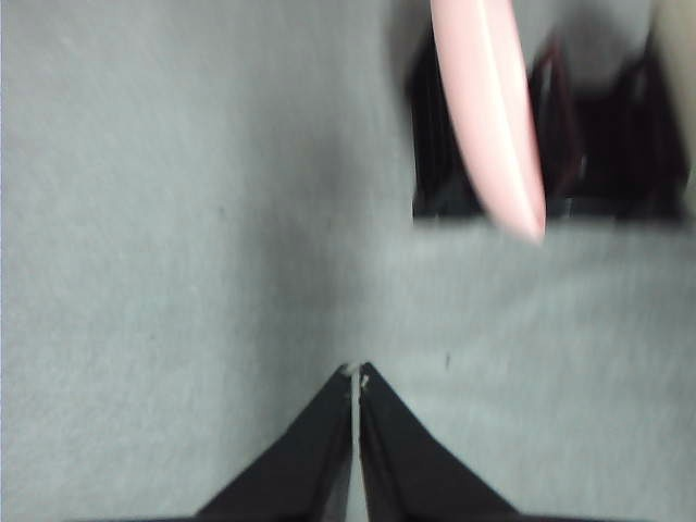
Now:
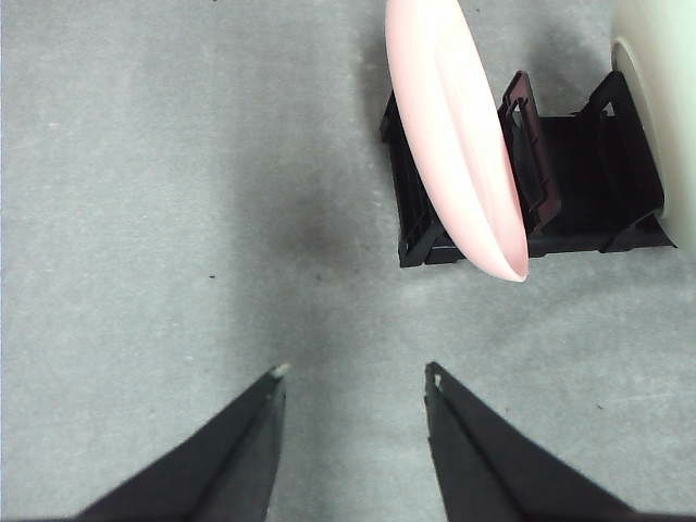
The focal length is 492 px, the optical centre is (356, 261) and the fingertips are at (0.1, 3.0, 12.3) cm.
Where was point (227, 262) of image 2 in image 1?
[238, 197]
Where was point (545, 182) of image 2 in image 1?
[570, 141]
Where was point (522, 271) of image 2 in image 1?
[542, 226]
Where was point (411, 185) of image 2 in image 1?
[433, 136]
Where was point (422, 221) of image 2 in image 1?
[442, 171]
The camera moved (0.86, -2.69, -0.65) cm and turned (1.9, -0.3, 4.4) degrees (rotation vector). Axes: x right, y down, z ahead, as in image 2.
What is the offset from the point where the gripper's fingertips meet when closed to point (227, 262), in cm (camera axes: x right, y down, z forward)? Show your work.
Match in image 1: (238, 197)
Lens distortion: small
With the camera's turn undone = (238, 197) rotated by (-1.9, 0.3, -4.4) degrees = (237, 223)
Disparity in y = 223 - 262 = -39 px
Pixels from centre = 223 - 261 = -38 px
Depth = (focal length · move down - pixels from centre · move ahead) / disparity = (492 · (-2.69) - (-38) · (-0.65)) / (-39) = (-1323.48 - 24.7) / (-39) = -1348.18 / (-39) = 34.6 cm
Right of the camera = (x - centre x) · depth / focal length = (227 - 356) · 34.6 / 492 = -9.1 cm
Down from the camera = (y - centre y) · depth / focal length = (262 - 261) · 34.6 / 492 = 0.1 cm
From the fingertips = (right, down, depth) - fingertips = (-9.1, 0.1, 34.6) - (0.1, 3.0, 12.3) = (-9.2, -2.9, 22.3) cm
Would closing now pinch that exact spot? no
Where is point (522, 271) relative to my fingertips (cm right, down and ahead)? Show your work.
Match in image 1: (542, 226)
Lens distortion: small
With the camera's turn undone = (542, 226) rotated by (-1.9, 0.3, -4.4) degrees = (542, 228)
Disparity in y = 228 - 271 = -43 px
Pixels from centre = 228 - 261 = -33 px
Depth = (focal length · move down - pixels from centre · move ahead) / disparity = (492 · (-2.69) - (-33) · (-0.65)) / (-43) = (-1323.48 - 21.45) / (-43) = -1344.93 / (-43) = 31.3 cm
Right of the camera = (x - centre x) · depth / focal length = (522 - 356) · 31.3 / 492 = 10.6 cm
Down from the camera = (y - centre y) · depth / focal length = (271 - 261) · 31.3 / 492 = 0.6 cm
From the fingertips = (right, down, depth) - fingertips = (10.6, 0.6, 31.3) - (0.1, 3.0, 12.3) = (10.5, -2.4, 19.0) cm
Would closing now pinch that exact spot? no
